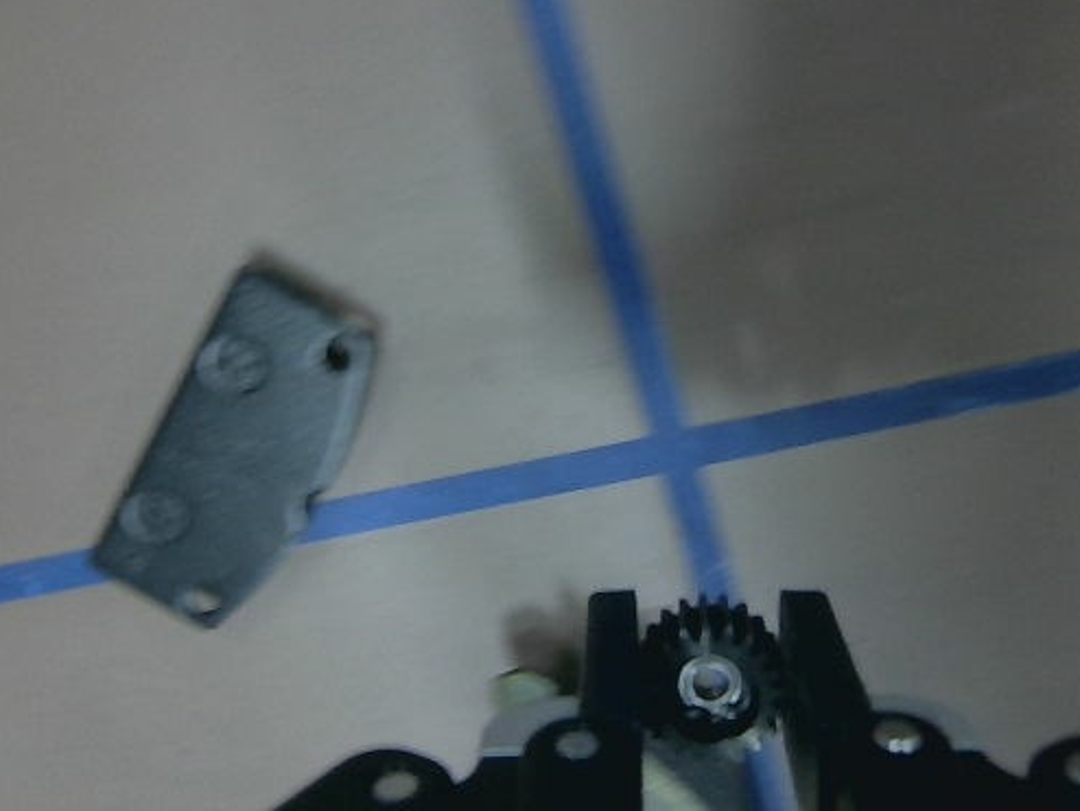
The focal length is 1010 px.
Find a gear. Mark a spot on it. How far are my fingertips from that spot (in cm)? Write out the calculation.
Where the fingertips would meet: at (707, 653), depth ~ 16.0 cm
Gear: at (713, 663), depth ~ 14.2 cm
Forward = object depth - fingertip depth = 14.2 - 16.0 = -1.8 cm
Right of the fingertips ~ -0.1 cm
Down from the fingertips ~ -0.5 cm
Distance = sqrt(forward**2 + right**2 + down**2) = sqrt((-1.8)**2 + (-0.1)**2 + (-0.5)**2) = 1.9 cm
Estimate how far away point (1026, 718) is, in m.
0.252
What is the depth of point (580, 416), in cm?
24.1
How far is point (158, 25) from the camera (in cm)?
22.6
